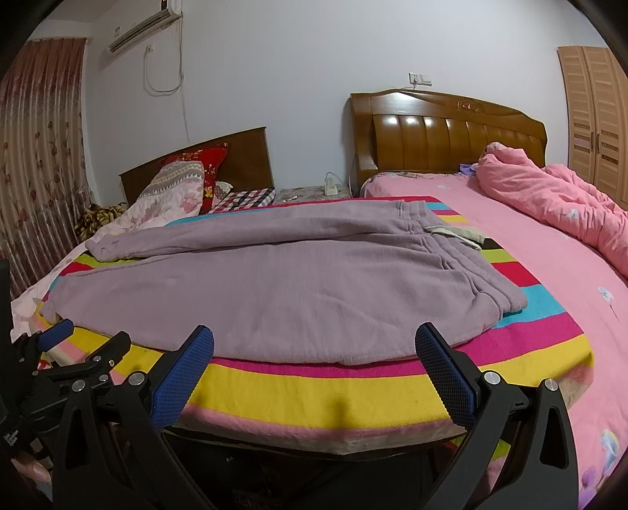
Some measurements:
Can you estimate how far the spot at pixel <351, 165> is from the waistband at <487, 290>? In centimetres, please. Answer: 161.1cm.
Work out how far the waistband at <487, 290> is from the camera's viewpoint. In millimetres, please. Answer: 225mm.
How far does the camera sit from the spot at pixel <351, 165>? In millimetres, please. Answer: 1665mm.
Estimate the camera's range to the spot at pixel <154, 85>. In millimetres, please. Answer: 1317mm.
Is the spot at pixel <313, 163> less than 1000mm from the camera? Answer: No.
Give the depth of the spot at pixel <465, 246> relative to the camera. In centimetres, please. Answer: 32.1cm.
